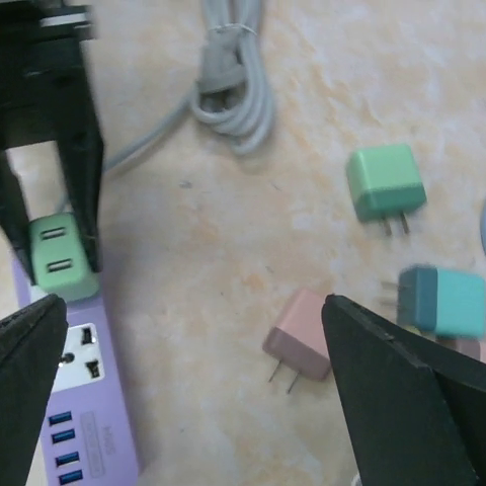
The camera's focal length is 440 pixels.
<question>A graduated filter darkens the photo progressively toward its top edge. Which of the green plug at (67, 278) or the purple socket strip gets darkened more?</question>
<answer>the green plug</answer>
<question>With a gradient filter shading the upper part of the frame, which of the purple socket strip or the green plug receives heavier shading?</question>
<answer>the green plug</answer>
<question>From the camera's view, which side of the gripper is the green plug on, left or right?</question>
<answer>left</answer>
